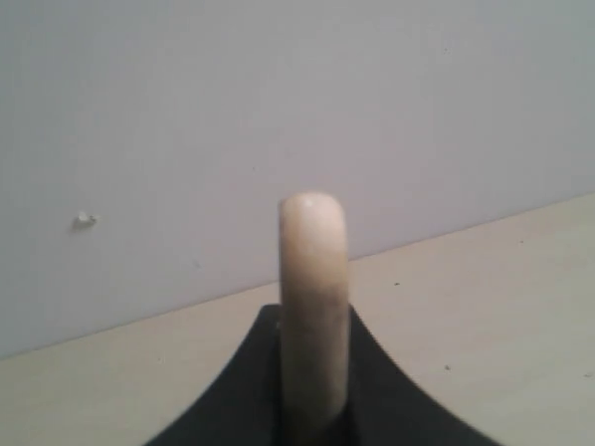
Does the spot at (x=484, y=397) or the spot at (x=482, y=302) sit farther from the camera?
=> the spot at (x=482, y=302)
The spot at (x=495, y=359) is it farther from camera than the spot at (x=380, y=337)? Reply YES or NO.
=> NO
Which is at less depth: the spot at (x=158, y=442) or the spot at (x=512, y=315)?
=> the spot at (x=158, y=442)
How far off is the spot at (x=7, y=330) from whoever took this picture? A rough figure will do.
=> approximately 537 millimeters
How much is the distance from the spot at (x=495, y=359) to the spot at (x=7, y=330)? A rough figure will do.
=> approximately 488 millimeters
